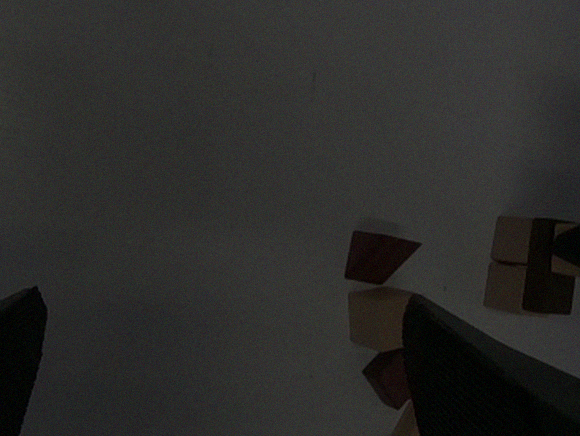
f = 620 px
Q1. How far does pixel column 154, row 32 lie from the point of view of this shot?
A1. 12.1 in

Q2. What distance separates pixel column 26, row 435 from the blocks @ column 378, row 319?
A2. 7.6 in

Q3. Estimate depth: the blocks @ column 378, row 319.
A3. 13.8 in

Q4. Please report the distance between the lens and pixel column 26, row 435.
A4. 11.2 in

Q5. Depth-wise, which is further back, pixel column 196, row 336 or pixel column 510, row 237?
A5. Pixel column 510, row 237

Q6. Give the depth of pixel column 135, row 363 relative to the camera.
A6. 12.2 in

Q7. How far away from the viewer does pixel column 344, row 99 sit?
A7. 14.4 in

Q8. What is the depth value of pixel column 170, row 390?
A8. 12.6 in

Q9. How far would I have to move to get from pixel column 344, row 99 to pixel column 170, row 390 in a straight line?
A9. 7.5 in

